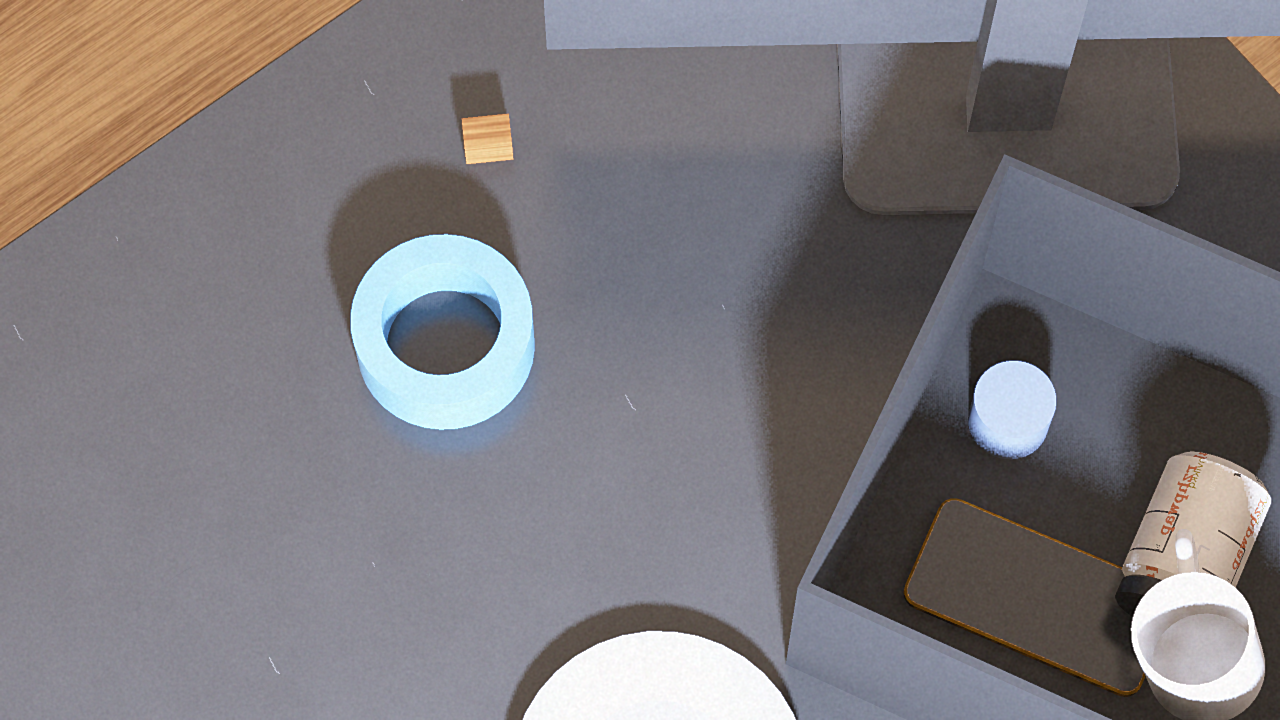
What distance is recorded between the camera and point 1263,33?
2.101m

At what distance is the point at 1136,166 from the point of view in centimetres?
216.2

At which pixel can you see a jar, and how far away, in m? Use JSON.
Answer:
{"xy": [1202, 509], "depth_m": 2.007}

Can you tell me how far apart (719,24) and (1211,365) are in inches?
15.12

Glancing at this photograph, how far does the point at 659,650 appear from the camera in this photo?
204.2 cm

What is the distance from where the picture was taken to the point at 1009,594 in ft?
6.761

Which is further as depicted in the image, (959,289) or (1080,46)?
(1080,46)

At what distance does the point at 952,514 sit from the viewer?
207.9 centimetres

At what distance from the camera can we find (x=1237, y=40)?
2938mm

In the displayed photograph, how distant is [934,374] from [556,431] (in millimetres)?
245

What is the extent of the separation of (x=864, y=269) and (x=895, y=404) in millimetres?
229

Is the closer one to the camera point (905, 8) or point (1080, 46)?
point (905, 8)

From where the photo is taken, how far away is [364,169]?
7.129 feet

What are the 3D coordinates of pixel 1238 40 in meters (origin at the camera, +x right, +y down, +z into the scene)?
(0.531, -0.284, 2.938)

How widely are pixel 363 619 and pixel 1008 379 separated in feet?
1.413

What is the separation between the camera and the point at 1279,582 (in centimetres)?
207.2

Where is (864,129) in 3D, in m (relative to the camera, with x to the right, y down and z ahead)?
(0.147, -0.151, 2.172)
